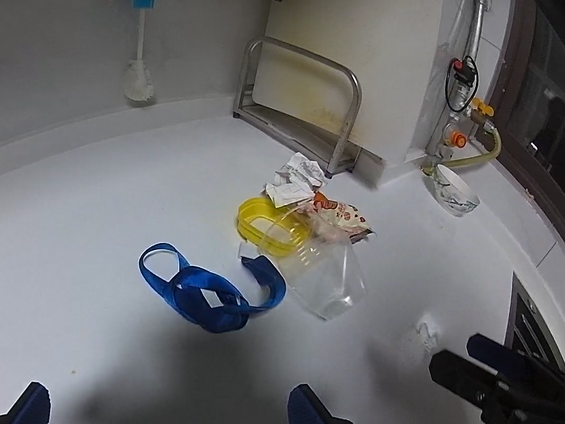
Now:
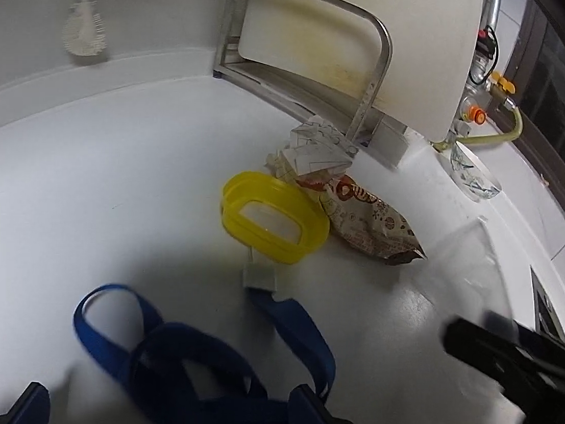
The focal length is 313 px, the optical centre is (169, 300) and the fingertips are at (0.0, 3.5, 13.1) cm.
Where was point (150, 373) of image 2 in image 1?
[183, 292]
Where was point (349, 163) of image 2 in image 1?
[319, 187]
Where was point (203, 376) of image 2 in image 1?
[213, 296]
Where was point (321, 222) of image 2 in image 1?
[304, 230]
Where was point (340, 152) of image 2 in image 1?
[312, 183]
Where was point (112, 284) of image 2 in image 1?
[160, 246]
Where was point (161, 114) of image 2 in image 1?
[193, 148]
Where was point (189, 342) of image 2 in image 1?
[204, 277]
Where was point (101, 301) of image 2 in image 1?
[154, 256]
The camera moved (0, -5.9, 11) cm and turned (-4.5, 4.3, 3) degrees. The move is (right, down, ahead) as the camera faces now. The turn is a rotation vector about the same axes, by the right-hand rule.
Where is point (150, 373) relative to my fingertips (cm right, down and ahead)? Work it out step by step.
In image 1: (183, 292)
Lens distortion: small
Corrected for the turn = (183, 292) rotated by (4.5, -4.3, -3) degrees = (158, 267)
Shift in y = 267 − 373 = -106 px
Pixels from centre = 267 − 300 = -33 px
Depth = (focal length × move down − pixels from centre × move ahead) / shift = (313 × (-5.9) − (-33) × 11) / (-106) = (-1846.7 − (-363)) / (-106) = -1483.7 / (-106) = 14.0 cm
Right of the camera = (x − centre x) × depth / focal length = (150 − 169) × 14.0 / 313 = -0.8 cm
Down from the camera = (y − centre y) × depth / focal length = (373 − 300) × 14.0 / 313 = 3.3 cm
From the fingertips = (right, down, depth) − fingertips = (-0.8, 3.3, 14.0) − (0.0, 3.5, 13.1) = (-0.8, -0.2, 0.9) cm
Between the fingers? maybe
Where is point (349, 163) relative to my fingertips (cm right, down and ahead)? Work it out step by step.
In image 1: (319, 187)
Lens distortion: too large to triangulate
Estimated depth ≈ 17.3 cm
Right of the camera ≈ 12.3 cm
Down from the camera ≈ -9.3 cm
From the fingertips = (right, down, depth) − fingertips = (12.3, -9.3, 17.3) − (0.0, 3.5, 13.1) = (12.3, -12.8, 4.2) cm
Between the fingers? no
